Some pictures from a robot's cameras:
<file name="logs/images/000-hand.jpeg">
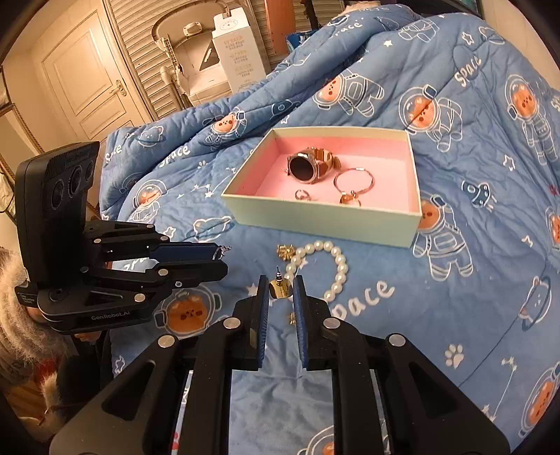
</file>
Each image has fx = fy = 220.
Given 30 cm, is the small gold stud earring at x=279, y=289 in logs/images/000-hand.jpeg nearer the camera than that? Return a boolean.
true
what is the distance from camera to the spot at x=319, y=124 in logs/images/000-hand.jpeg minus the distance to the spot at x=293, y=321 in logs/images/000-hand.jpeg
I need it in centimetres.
The spot at x=319, y=124 in logs/images/000-hand.jpeg sits 15.5 cm further back.
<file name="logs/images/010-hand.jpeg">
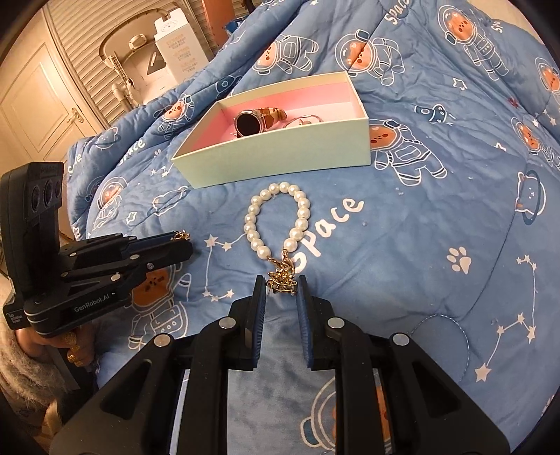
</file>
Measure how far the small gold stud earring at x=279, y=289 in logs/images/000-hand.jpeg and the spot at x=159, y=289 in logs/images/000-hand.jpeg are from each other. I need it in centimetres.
Estimated: 7.6 cm.
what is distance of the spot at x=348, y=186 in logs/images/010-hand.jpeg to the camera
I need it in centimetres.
Looks like 17.0 cm.
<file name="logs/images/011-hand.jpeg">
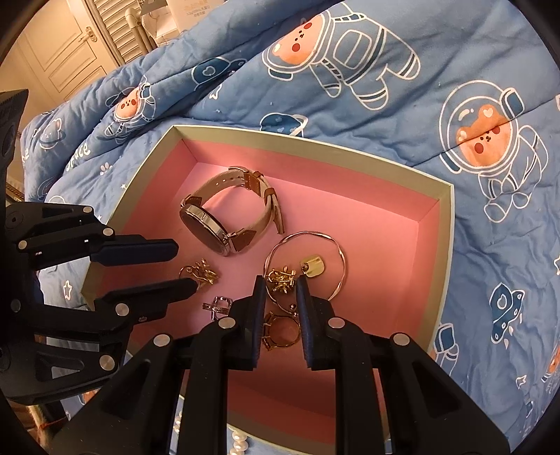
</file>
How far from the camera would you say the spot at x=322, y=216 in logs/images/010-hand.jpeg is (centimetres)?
It's 16.0 cm away.
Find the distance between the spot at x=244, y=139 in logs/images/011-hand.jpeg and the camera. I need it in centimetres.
It's roughly 13.1 cm from the lens.
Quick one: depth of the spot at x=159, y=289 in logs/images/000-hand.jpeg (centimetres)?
It's roughly 11.7 cm from the lens.
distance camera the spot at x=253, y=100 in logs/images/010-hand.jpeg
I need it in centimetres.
Estimated at 27.8 cm.
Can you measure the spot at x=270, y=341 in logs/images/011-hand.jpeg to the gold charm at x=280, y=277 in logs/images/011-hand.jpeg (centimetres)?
It's about 4.1 cm.
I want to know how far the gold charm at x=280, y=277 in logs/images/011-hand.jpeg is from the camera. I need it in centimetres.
The gold charm at x=280, y=277 in logs/images/011-hand.jpeg sits about 13.1 cm away.
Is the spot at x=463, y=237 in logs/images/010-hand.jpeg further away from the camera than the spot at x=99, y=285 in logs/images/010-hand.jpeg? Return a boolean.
true
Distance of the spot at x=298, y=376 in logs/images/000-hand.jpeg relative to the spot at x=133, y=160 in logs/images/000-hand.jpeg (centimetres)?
Best guess: 43.1 cm.
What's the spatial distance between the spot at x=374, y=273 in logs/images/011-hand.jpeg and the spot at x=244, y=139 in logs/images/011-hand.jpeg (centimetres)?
roughly 11.9 cm
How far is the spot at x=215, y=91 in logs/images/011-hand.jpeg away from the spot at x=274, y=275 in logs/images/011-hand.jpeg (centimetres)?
approx 17.6 cm
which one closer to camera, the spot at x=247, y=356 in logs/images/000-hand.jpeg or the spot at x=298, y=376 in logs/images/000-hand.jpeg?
The spot at x=247, y=356 in logs/images/000-hand.jpeg, by the look of it.
